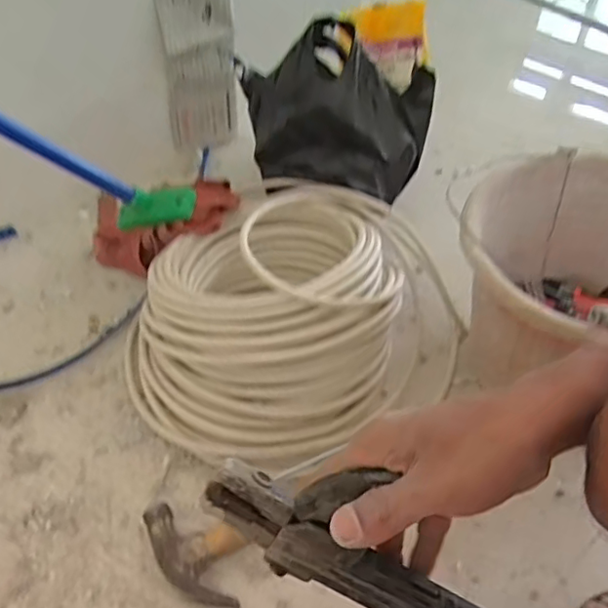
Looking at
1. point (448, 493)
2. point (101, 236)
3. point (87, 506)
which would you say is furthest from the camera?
point (101, 236)

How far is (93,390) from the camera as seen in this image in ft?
2.196

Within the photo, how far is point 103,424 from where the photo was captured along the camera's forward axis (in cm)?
64.1

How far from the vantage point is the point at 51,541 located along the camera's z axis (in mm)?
549

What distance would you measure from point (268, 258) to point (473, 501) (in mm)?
509

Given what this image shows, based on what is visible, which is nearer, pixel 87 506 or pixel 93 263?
pixel 87 506

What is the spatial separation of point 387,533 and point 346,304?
12.58 inches

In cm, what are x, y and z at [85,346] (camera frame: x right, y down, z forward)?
(-26.3, 5.2, 71.7)

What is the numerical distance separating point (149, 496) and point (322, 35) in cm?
59.0

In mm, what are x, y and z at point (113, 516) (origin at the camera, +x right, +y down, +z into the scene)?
(-183, 204, 568)

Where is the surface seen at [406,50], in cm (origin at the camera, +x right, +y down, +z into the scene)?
(15.6, -38.6, 93.4)

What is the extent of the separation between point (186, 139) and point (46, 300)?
357 mm

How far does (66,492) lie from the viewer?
0.583 m

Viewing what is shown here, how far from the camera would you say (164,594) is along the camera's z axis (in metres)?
0.520

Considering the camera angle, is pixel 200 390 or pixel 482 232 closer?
pixel 200 390

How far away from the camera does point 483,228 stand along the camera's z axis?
0.692 m

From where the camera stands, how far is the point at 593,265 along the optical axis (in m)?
0.700

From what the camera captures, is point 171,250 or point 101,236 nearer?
point 171,250

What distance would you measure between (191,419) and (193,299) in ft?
0.404

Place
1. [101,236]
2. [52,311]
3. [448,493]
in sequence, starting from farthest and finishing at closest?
[101,236] > [52,311] > [448,493]

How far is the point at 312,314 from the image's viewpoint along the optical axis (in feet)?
1.909

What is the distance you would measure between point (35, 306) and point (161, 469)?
29.1 centimetres

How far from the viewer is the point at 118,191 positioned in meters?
0.713
